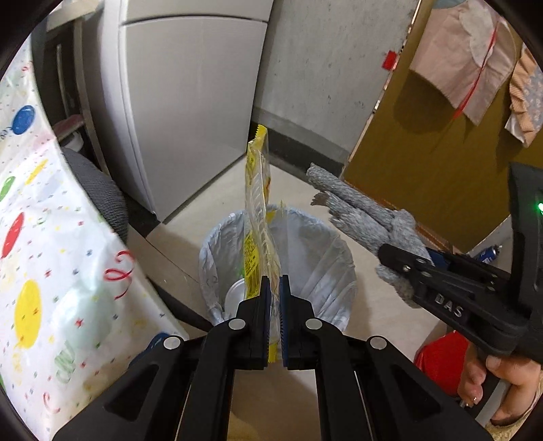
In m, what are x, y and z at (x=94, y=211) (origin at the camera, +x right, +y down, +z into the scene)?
(-0.116, -0.013, 0.098)

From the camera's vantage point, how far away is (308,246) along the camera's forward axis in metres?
0.437

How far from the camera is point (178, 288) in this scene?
0.528 metres

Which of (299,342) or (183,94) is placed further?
(183,94)

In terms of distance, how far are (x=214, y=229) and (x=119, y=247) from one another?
0.235 m

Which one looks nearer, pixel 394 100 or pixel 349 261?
pixel 349 261

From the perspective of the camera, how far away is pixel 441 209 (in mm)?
637

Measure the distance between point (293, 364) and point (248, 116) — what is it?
82.9 centimetres

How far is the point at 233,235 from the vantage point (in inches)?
15.55

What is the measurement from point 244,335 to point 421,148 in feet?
2.471

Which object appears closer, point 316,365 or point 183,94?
point 316,365

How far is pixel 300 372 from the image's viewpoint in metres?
0.459

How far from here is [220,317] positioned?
261mm

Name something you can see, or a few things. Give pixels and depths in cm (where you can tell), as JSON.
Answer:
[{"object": "balloon-print cloth", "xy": [41, 237]}, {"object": "yellow snack wrapper", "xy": [258, 204], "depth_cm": 13.8}, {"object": "red bag", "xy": [441, 356]}, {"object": "white fridge", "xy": [190, 102], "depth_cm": 43.4}, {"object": "pale plastic bag", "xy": [326, 234], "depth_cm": 39.3}, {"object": "brown door", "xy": [424, 153], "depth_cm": 53.5}]

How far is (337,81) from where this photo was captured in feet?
1.871

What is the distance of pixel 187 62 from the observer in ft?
1.090

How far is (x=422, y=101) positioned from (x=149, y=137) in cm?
75.7

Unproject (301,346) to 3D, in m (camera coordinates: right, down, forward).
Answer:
(0.010, 0.042, 0.067)
